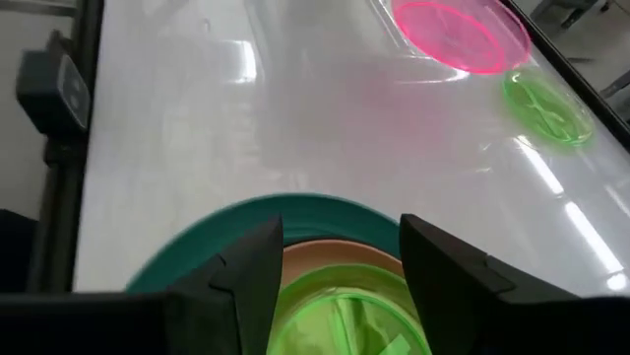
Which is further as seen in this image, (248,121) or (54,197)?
(248,121)

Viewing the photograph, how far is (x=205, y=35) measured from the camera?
0.37 metres

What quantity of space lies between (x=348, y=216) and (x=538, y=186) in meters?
0.27

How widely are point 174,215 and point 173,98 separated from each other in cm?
12.6

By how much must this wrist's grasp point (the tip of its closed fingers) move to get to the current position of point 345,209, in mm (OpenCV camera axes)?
(14, 7, 145)

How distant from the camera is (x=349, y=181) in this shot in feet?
1.02

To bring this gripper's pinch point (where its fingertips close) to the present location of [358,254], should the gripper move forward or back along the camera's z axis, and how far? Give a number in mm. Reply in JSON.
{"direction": "forward", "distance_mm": 123}

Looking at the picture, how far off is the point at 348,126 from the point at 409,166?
7.7 centimetres

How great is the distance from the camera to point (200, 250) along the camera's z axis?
0.676 ft

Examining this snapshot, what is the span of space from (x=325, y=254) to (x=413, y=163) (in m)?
0.17

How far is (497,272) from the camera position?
2.60 inches

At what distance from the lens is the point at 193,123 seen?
0.994 ft

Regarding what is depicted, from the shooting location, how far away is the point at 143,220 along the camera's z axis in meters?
0.25

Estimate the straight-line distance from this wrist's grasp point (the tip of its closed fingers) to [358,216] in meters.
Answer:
0.15

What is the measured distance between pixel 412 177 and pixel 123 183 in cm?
27.0

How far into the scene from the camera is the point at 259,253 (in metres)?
0.07

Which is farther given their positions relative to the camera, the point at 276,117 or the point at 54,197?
the point at 276,117

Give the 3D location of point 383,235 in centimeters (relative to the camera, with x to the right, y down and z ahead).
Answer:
(5.6, 4.6, 25.5)

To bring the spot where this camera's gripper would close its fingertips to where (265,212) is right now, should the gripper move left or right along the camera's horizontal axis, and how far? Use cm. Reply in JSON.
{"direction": "left", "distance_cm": 4.6}

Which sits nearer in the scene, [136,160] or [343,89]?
[136,160]

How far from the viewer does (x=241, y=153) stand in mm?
299

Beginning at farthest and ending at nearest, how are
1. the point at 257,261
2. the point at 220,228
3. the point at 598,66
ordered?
the point at 598,66 > the point at 220,228 > the point at 257,261

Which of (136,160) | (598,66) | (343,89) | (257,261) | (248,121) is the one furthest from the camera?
(598,66)

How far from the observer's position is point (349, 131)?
34.7 cm

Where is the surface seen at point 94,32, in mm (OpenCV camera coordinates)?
(-227, -150, 328)

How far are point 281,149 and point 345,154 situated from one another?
0.217 ft

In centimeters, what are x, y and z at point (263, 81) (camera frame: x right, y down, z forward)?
(-5.6, -10.6, 35.4)
